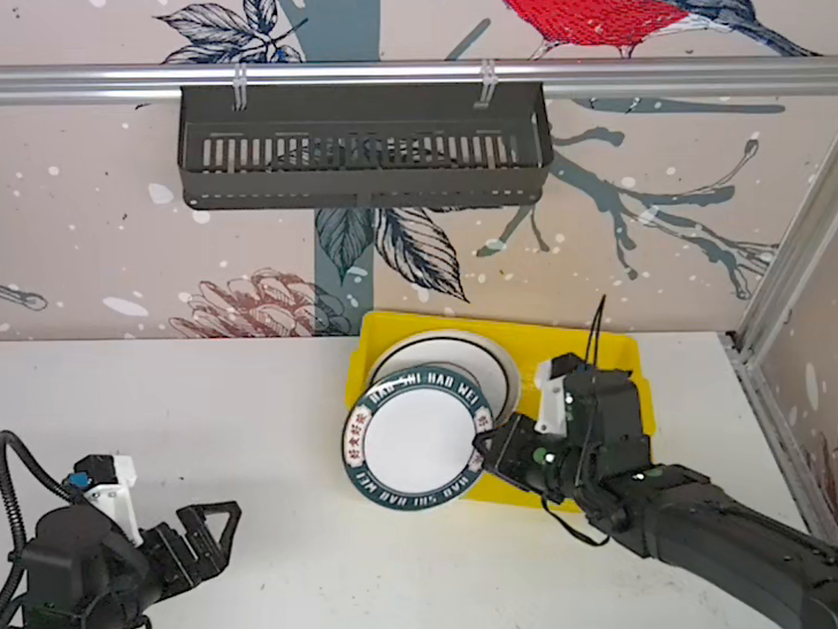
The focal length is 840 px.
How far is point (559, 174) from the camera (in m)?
1.099
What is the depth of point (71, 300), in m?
1.240
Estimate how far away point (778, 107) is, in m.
1.016
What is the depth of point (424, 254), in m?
1.195
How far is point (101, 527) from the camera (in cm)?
65.5
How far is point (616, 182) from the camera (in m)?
1.100
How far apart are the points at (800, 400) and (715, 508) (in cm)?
65.6
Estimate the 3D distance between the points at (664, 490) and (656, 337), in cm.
64.0
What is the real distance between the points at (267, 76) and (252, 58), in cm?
3.2
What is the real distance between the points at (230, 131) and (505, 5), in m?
0.340
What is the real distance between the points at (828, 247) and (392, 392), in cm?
64.1
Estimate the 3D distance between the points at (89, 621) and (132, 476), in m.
0.170
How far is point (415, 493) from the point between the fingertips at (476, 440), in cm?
9.2
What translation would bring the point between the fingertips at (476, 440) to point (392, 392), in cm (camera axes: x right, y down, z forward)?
-8.8, -5.6, 6.6
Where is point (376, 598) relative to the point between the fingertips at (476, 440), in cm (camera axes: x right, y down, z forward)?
-11.0, 18.6, 3.5
